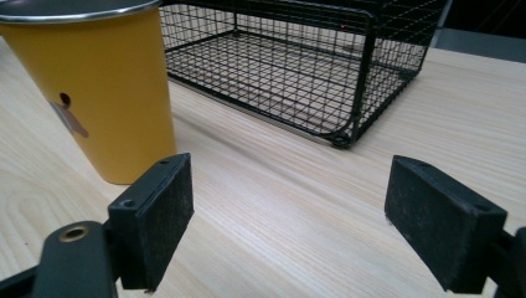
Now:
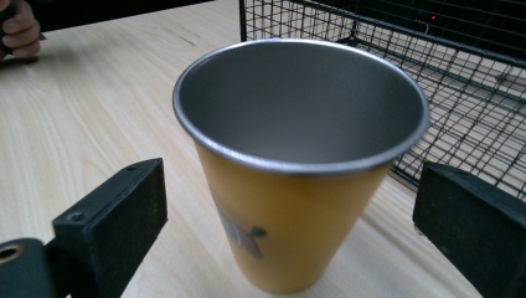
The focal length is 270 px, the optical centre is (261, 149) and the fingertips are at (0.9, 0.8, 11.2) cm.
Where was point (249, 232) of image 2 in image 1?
[63, 104]
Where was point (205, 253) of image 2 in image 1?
[72, 173]
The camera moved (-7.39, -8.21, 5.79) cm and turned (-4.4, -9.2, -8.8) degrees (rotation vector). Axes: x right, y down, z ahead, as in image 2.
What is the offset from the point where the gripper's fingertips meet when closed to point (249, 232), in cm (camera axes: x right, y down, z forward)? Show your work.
In image 1: (63, 104)
Lens distortion: small
Without the rotation = (63, 104) rotated by (4.4, 9.2, 8.8) degrees = (130, 63)
Disparity in y = 63 - 232 = -169 px
Pixels from centre = 63 - 149 = -86 px
Depth = (focal length · move down - pixels from centre · move ahead) / disparity = (270 · (-8.21) - (-86) · 5.79) / (-169) = (-2216.7 - (-497.94)) / (-169) = -1718.76 / (-169) = 10.2 cm
Right of the camera = (x - centre x) · depth / focal length = (249 - 261) · 10.2 / 270 = -0.5 cm
Down from the camera = (y - centre y) · depth / focal length = (232 - 149) · 10.2 / 270 = 3.1 cm
Offset = (right, down, depth) - fingertips = (-0.5, 3.1, 10.2) - (0.9, 0.8, 11.2) = (-1.4, 2.3, -1.0) cm
If I closed now, would that point be between the fingertips? no
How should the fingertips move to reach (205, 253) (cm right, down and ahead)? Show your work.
In image 1: (72, 173)
Lens distortion: small
Without the rotation = (72, 173) rotated by (4.4, 9.2, 8.8) degrees = (131, 128)
Disparity in y = 128 - 253 = -125 px
Pixels from centre = 128 - 149 = -21 px
Depth = (focal length · move down - pixels from centre · move ahead) / disparity = (270 · (-8.21) - (-21) · 5.79) / (-125) = (-2216.7 - (-121.59)) / (-125) = -2095.11 / (-125) = 16.8 cm
Right of the camera = (x - centre x) · depth / focal length = (205 - 261) · 16.8 / 270 = -3.5 cm
Down from the camera = (y - centre y) · depth / focal length = (253 - 149) · 16.8 / 270 = 6.5 cm
Offset = (right, down, depth) - fingertips = (-3.5, 6.5, 16.8) - (0.9, 0.8, 11.2) = (-4.4, 5.7, 5.6) cm
If I closed now, would that point be between the fingertips? no
